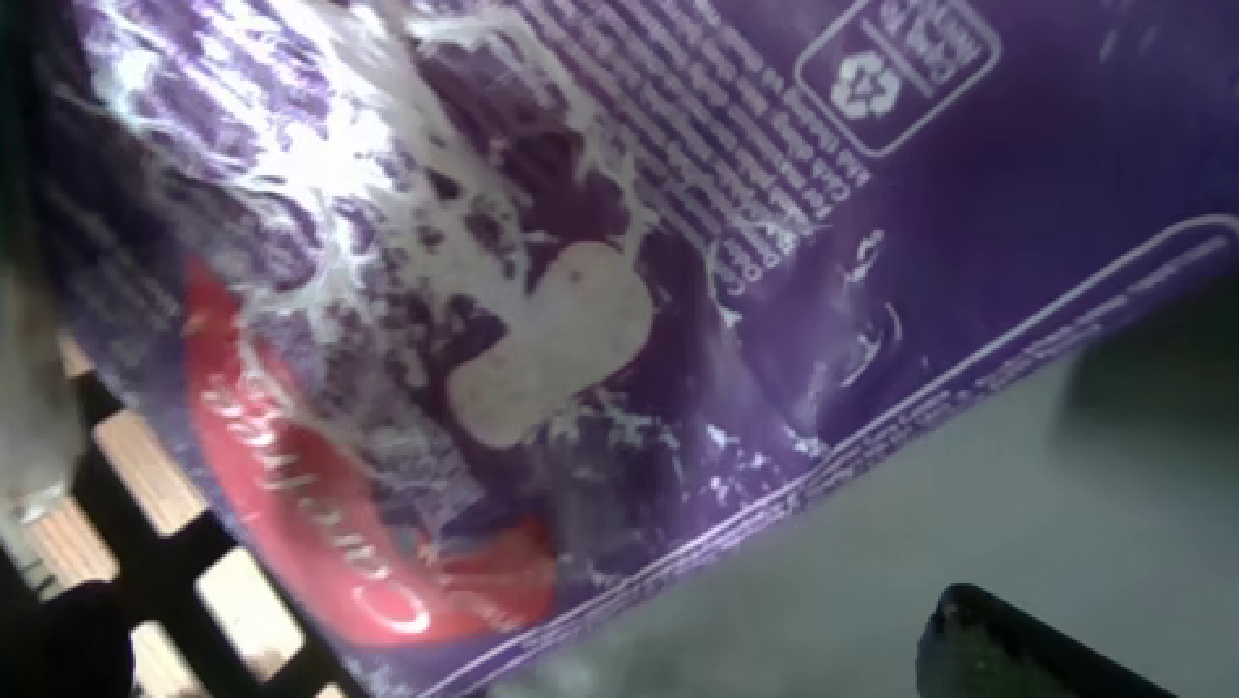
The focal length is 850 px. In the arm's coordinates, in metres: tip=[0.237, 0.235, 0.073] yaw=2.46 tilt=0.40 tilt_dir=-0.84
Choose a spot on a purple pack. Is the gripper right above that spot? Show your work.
Purple pack: pixel (605, 173)
Where the gripper would land: (528, 605)
Gap right in the picture ≈ 0.008 m
Gap up in the picture ≈ 0.053 m
Picture right, in the arm's axes = (cos(yaw), sin(yaw)) = (cos(2.46), sin(2.46)) = (-0.777, 0.630)
Picture up, in the arm's axes = (-sin(yaw), cos(yaw)) = (-0.630, -0.777)
Move = gap right * picture right + gap up * picture up = 0.008 * (-0.777, 0.630) + 0.053 * (-0.630, -0.777) = (-0.040, -0.036) m
New position = tip + move = (0.237, 0.235) + (-0.040, -0.036) = (0.197, 0.199) m
Distance to move = sqrt((-0.040)^2 + (-0.036)^2) = 0.054 m
Lined up (within 0.02 m)? 0.054 >= 0.02, so no
